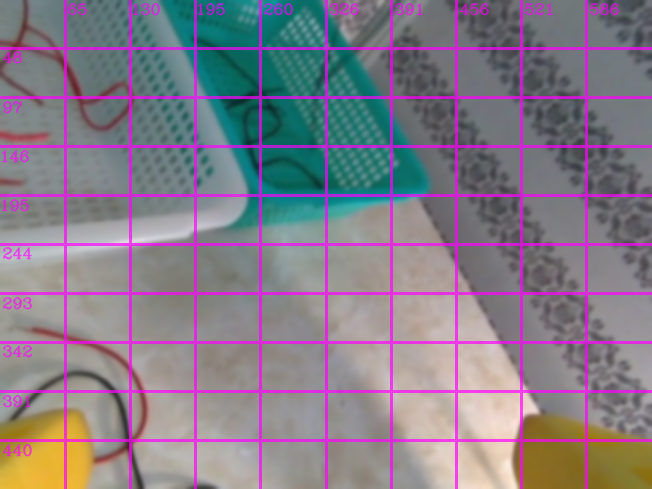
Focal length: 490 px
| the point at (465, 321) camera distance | 649 mm |
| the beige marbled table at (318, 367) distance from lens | 447 mm |
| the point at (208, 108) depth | 371 mm |
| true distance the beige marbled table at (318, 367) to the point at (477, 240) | 413 mm |
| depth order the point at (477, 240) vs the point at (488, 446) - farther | the point at (477, 240) |
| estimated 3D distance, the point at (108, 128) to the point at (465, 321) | 487 mm |
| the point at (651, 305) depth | 616 mm |
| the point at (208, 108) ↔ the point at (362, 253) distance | 276 mm |
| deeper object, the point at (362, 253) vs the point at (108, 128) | the point at (362, 253) |
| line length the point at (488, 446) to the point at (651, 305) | 279 mm |
